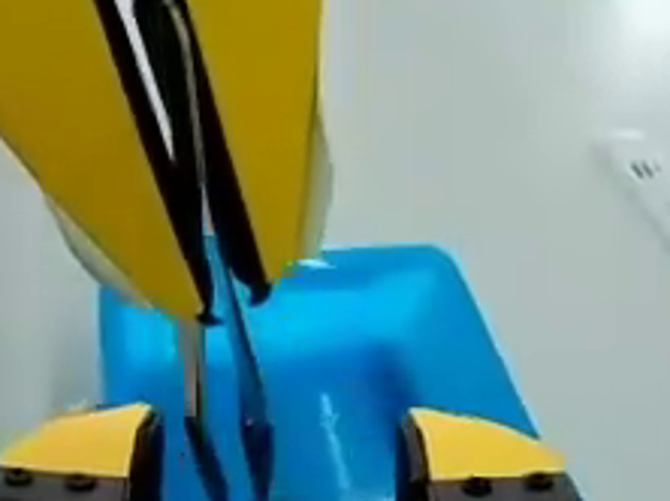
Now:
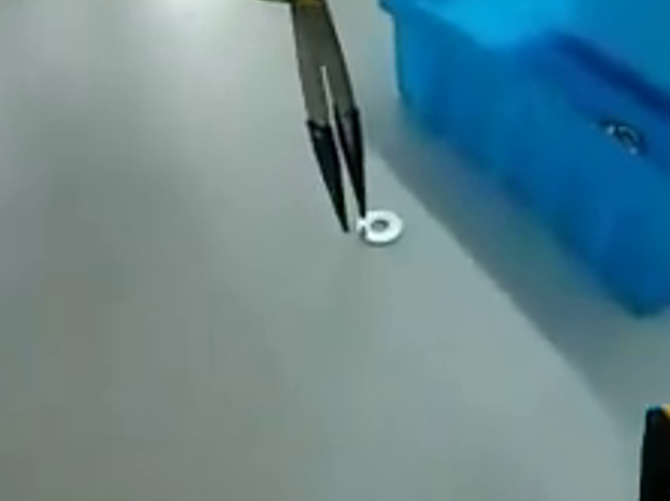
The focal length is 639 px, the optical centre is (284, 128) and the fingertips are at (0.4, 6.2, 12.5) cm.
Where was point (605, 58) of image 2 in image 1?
[416, 410]
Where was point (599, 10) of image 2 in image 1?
[427, 342]
